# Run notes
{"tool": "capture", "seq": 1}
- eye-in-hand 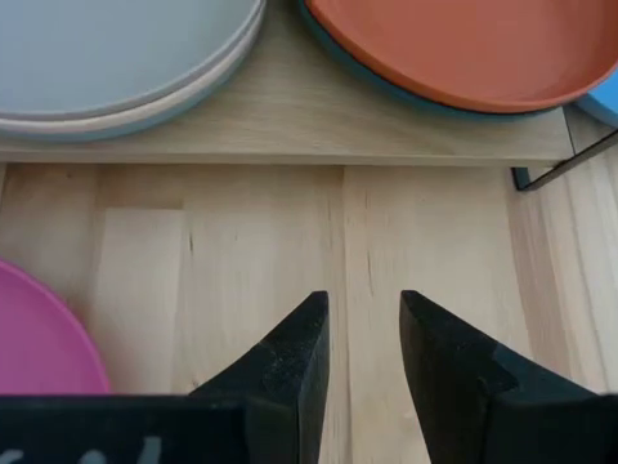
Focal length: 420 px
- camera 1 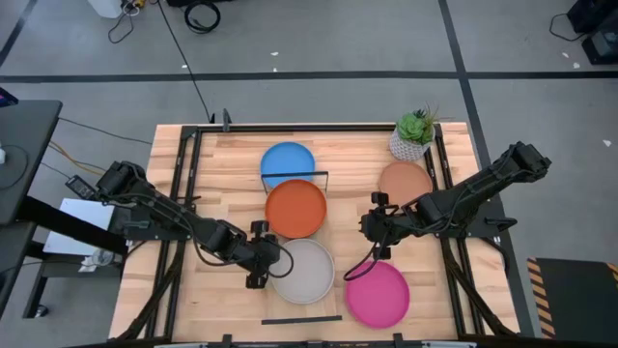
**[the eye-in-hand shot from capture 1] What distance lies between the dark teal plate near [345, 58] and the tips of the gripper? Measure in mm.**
The fingertips are 133 mm from the dark teal plate near [345, 58].

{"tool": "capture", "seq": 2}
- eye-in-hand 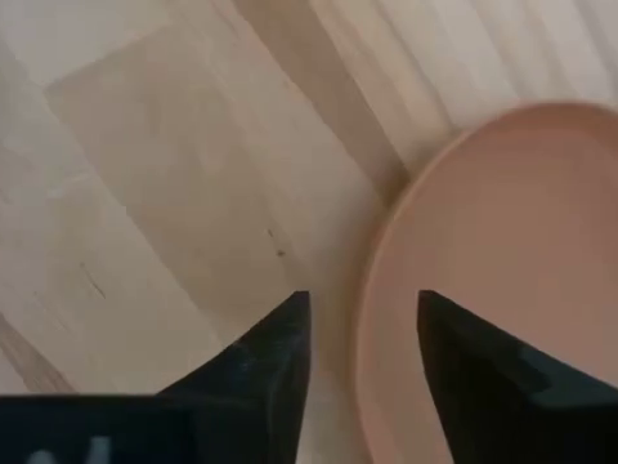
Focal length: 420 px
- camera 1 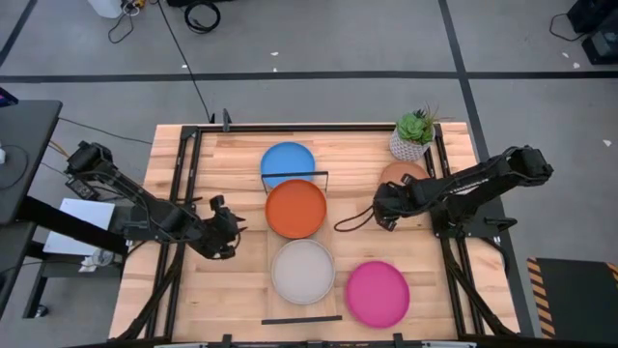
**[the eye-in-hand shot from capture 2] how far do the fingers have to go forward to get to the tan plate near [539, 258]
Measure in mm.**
77 mm ahead.

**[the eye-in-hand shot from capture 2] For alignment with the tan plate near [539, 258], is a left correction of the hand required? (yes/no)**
no

